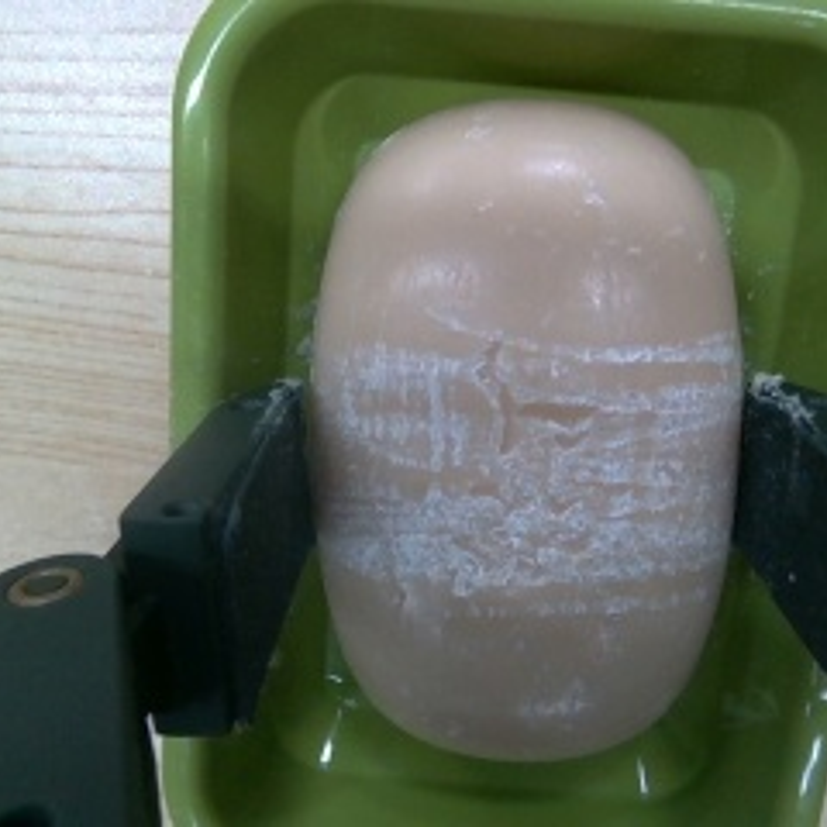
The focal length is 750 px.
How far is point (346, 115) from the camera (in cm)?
10.4
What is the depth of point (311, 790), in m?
0.118
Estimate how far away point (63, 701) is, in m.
0.053
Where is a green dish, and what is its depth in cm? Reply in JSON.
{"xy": [236, 170], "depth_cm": 9.2}
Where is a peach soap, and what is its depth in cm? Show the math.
Position in the image: (522, 429)
Edge pixels: (505, 760), (541, 103)
Apparent size = √((541 - 505)² + (760 - 103)²) = 658 px
Real size ≈ 7.4 cm
Depth = focal length × real size / apparent size = 750 × 7.4 / 658 = 8.4 cm
